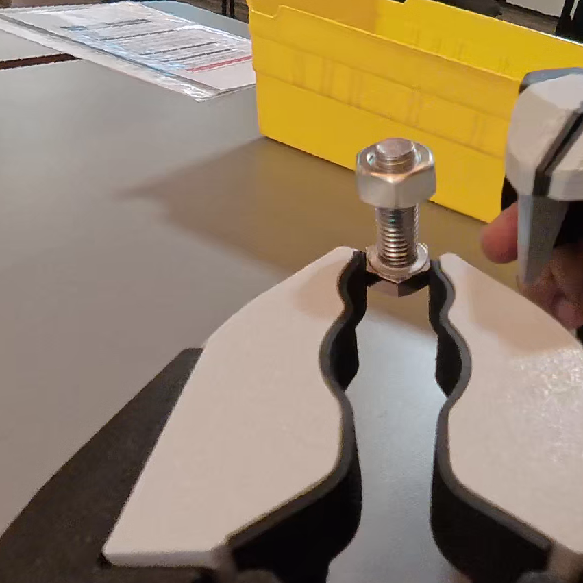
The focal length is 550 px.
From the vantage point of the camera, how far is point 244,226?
13.87 inches

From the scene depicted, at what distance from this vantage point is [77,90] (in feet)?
1.680

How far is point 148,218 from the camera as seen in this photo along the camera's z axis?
0.353 meters

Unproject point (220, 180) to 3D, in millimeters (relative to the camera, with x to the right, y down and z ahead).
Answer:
(-43, -78, 401)

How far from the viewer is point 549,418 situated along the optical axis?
7.4 cm

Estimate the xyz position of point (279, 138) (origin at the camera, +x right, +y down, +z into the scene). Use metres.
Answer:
(-0.004, -0.125, 0.455)

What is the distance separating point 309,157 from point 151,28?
38.6 cm

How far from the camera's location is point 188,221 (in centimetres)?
35.2

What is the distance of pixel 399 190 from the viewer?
0.369 ft

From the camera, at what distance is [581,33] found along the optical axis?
1.458 meters

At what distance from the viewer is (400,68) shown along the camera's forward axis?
35.1 centimetres
